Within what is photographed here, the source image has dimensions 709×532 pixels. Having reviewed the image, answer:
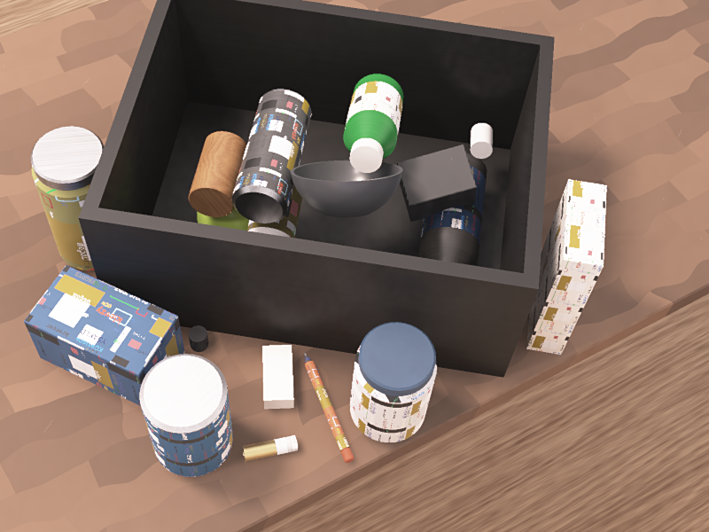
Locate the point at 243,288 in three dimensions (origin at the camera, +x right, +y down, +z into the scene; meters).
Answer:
(-0.102, 0.021, 0.950)

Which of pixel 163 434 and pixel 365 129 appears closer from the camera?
pixel 163 434

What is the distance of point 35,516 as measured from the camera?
922 mm

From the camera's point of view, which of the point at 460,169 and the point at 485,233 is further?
the point at 485,233

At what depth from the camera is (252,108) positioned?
1178 mm

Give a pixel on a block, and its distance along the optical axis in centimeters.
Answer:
(277, 377), 98.5 centimeters

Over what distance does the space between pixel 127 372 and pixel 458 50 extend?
461 mm

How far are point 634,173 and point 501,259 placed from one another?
0.205 metres

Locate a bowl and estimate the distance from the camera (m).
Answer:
[346,192], 0.914 m

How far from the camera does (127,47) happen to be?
4.028 ft

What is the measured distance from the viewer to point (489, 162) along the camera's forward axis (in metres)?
1.159

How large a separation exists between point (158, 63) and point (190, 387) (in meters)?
0.344

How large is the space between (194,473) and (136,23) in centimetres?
58.6

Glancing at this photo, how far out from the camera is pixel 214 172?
38.97 inches

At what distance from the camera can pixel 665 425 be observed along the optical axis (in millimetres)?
1986

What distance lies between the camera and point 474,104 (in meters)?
1.116

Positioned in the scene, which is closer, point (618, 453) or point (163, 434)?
point (163, 434)

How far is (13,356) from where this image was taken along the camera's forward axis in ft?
3.295

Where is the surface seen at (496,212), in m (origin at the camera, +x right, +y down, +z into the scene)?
(0.155, -0.058, 1.123)
